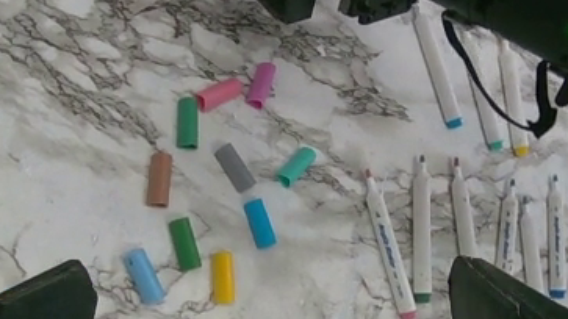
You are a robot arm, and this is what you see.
<question>How far to go forward till I'm level with the white pen at <376, 202>, in centimeters? Reply in plain English.</question>
<answer>The fingertips would come level with the white pen at <376, 202> after a forward move of 19.5cm.</answer>
<question>right of the claw: the small blue pen cap at <140, 266>? (yes/no)</question>
<answer>no</answer>
<question>What forward distance along the tool axis separates the fingertips from the green cap at <185, 243>, in centimeters? Reply in plain English.</question>
<answer>Measured along the approach axis, the fingertips are short of the green cap at <185, 243> by 12.6cm.</answer>
